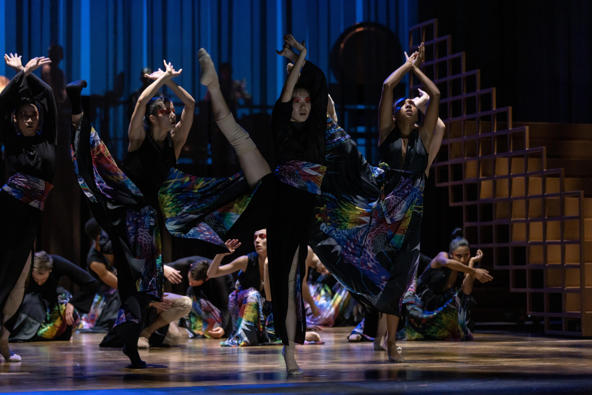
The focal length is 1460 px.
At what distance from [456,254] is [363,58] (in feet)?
13.7

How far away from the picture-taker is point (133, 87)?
14.0 m

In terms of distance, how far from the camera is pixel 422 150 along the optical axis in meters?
8.38

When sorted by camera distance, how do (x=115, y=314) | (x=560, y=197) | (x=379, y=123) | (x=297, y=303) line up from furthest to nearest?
(x=115, y=314), (x=560, y=197), (x=379, y=123), (x=297, y=303)

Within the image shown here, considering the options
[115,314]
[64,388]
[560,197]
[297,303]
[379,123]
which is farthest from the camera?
[115,314]

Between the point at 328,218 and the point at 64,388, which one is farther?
the point at 328,218

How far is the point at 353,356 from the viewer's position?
8461mm

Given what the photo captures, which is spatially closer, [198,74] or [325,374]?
[325,374]

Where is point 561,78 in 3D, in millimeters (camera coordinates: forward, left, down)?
(15993, -2894, -1295)

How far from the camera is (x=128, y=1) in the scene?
14116 millimetres

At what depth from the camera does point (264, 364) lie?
7.64m

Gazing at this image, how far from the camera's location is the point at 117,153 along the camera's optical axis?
13843 mm

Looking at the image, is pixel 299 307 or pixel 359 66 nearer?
pixel 299 307

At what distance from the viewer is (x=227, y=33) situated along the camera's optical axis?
14.5m

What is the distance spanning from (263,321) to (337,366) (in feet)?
10.3

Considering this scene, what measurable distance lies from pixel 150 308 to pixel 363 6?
20.5ft

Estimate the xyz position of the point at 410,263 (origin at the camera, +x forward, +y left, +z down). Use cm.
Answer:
(816, -64, 37)

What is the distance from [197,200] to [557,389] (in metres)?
2.40

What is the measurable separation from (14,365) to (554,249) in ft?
17.4

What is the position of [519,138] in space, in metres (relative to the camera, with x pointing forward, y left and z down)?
(13.70, -2.09, -0.55)

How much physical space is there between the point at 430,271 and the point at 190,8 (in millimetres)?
4200

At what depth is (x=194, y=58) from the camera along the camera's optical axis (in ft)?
46.7

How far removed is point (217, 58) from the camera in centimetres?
1433
